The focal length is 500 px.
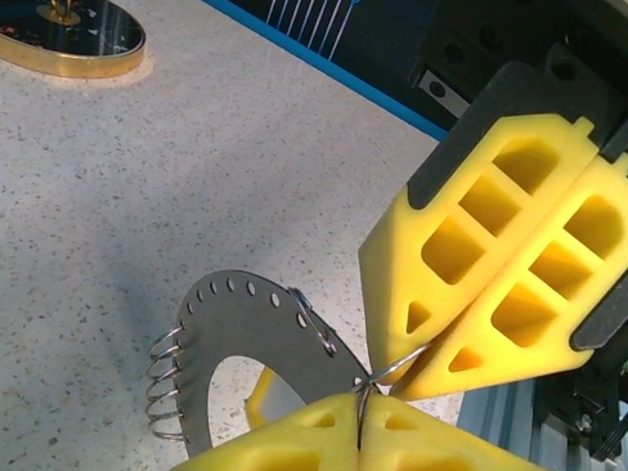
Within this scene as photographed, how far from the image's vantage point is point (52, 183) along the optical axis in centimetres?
36.4

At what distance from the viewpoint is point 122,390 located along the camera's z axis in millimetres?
273

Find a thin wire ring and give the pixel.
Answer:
[394,368]

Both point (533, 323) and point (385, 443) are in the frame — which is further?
point (533, 323)

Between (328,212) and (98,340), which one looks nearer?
(98,340)

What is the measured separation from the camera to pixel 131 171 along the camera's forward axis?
0.400 metres

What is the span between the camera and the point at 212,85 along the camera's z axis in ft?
1.788

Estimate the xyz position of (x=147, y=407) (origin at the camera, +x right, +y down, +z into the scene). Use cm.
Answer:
(-8.5, 8.8, 26.3)

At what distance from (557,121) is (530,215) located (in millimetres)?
20

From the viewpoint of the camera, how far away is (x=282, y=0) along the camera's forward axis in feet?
2.393

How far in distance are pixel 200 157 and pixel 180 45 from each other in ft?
0.689

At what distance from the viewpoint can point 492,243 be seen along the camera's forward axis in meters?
0.096

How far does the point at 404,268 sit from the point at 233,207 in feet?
1.072

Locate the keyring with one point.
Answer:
(218, 332)

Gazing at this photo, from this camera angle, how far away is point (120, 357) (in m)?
0.286

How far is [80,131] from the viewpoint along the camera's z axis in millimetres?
415

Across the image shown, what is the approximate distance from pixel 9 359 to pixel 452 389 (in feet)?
0.824

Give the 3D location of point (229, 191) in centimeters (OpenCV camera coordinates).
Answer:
(-7.0, -3.7, 42.6)

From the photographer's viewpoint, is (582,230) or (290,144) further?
(290,144)
